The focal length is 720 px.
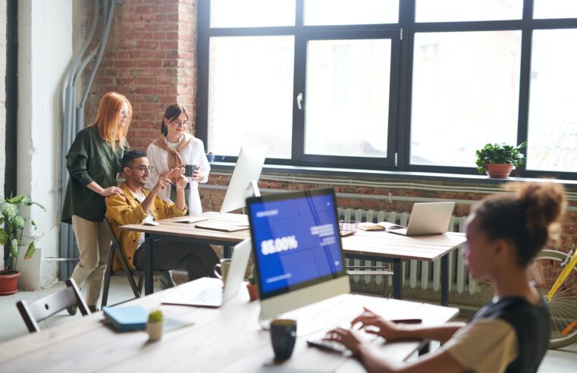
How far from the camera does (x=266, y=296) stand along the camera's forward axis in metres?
2.30

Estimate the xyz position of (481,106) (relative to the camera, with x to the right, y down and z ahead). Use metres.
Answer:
(1.54, -0.64, 5.79)

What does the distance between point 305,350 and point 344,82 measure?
4240 millimetres

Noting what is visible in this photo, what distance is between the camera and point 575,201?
5.24 metres

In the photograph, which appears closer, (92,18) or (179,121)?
(179,121)

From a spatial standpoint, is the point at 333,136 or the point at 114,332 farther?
the point at 333,136

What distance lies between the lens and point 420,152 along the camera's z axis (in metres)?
5.98

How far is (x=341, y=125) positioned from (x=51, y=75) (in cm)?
250

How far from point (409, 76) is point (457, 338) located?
436cm

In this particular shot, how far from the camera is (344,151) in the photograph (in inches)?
245

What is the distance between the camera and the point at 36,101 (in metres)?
5.93

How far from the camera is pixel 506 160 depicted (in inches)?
213

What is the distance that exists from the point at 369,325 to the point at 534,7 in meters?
4.02

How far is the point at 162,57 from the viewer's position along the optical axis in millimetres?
6402

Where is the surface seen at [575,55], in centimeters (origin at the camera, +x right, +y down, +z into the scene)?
(219, -100, 552)

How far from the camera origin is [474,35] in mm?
5773

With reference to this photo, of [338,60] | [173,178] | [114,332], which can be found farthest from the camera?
[338,60]

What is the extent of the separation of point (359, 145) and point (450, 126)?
779mm

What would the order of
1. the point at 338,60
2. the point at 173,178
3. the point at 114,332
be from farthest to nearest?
the point at 338,60, the point at 173,178, the point at 114,332

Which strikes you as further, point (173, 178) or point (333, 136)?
point (333, 136)

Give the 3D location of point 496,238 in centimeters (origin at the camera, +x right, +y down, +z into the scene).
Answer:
(53, 13, 185)

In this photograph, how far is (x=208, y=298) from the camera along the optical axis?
9.05 ft

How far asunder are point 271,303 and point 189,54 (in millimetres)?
4588
